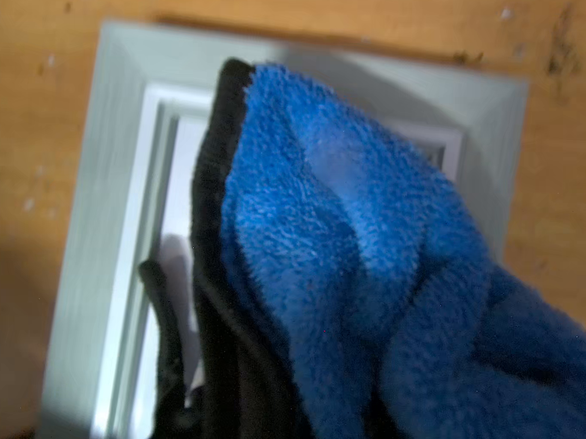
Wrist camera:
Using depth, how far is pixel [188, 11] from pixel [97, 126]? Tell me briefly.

My estimate is 5.7 centimetres.

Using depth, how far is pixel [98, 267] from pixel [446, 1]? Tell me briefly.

My estimate is 16.0 centimetres.

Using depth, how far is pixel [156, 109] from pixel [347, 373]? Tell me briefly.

My estimate is 10.4 centimetres.

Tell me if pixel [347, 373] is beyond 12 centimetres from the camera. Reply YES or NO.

NO

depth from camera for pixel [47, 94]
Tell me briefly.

Close to 13.8 centimetres.

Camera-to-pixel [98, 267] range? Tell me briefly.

Roughly 11.3 centimetres.

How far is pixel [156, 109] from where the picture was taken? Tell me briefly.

I'd estimate 11.2 centimetres.

